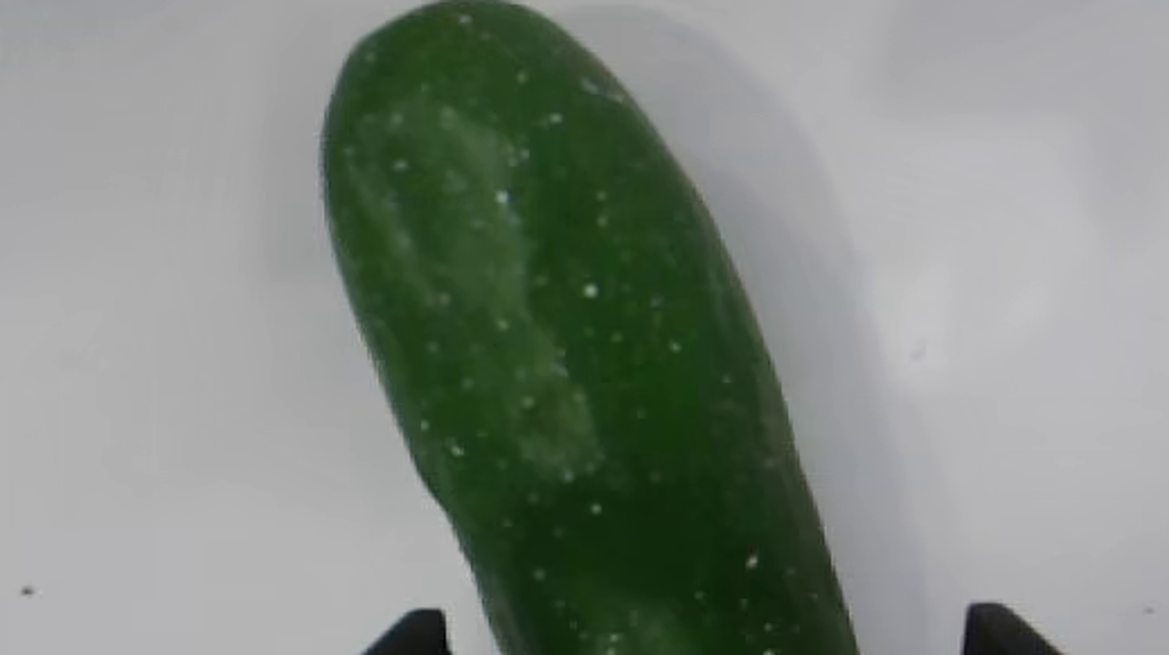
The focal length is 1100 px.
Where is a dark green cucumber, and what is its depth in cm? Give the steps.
Position in the image: (552, 309)
Edges: (480, 591), (800, 469)
Span in pixels = sqrt((800 - 480)^2 + (591 - 469)^2) = 342 px
Physical span: about 4.1 cm
Depth = focal length * physical span / span in pixels = 1100 * 4.1 / 342 = 13.2 cm
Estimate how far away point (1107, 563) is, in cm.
18.5
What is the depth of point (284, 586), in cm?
14.9
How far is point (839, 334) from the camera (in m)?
0.170
